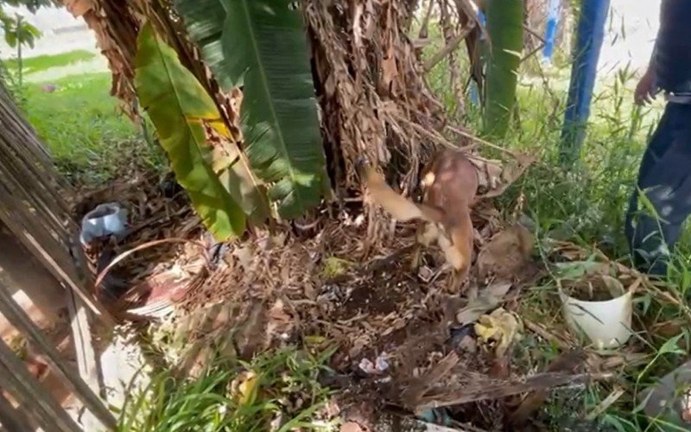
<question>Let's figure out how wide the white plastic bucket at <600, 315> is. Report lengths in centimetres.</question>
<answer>Roughly 26.5 centimetres.</answer>
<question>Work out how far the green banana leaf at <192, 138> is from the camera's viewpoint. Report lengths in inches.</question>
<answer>About 124.4 inches from the camera.</answer>
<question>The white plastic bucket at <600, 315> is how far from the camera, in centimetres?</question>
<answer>It's 309.2 centimetres away.</answer>
